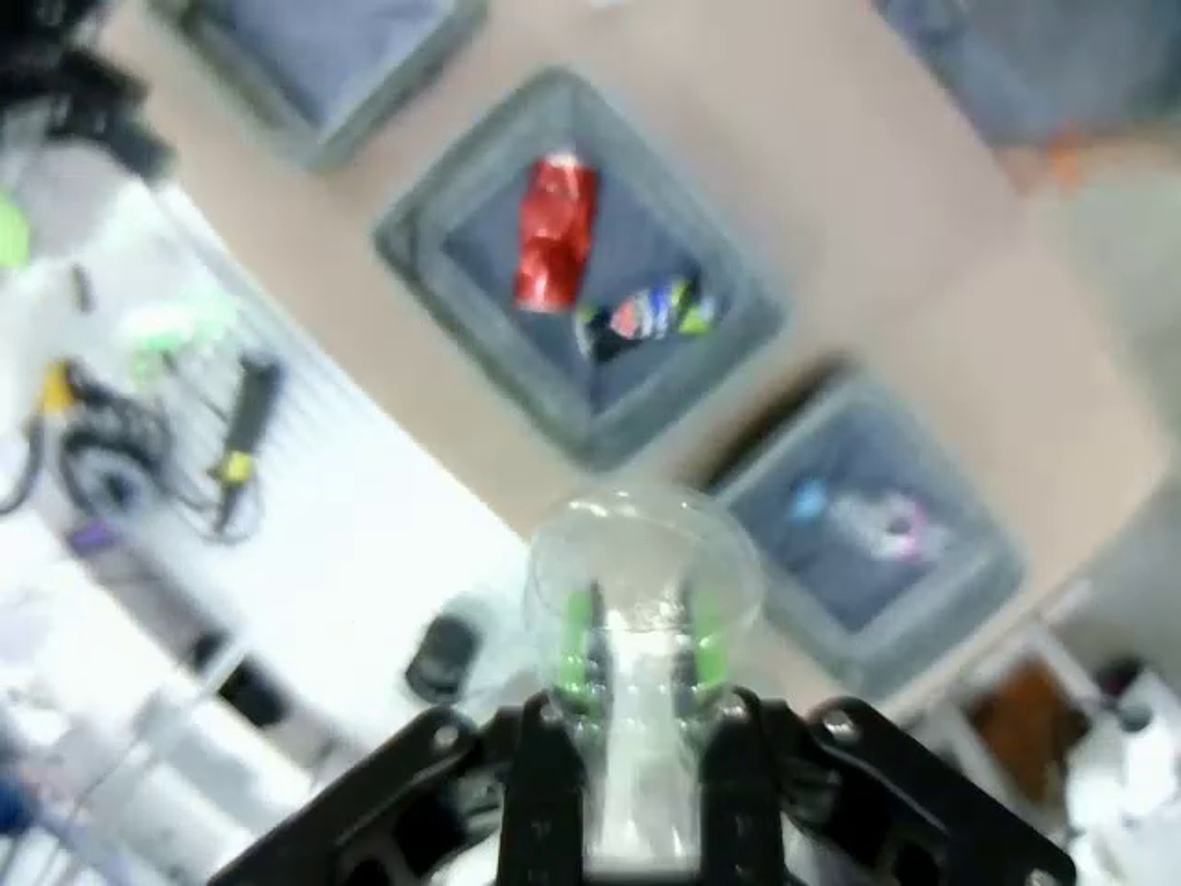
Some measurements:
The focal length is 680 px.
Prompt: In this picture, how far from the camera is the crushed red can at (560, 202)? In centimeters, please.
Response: 50.8 cm

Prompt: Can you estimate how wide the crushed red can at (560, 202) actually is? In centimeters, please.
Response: 5.9 cm

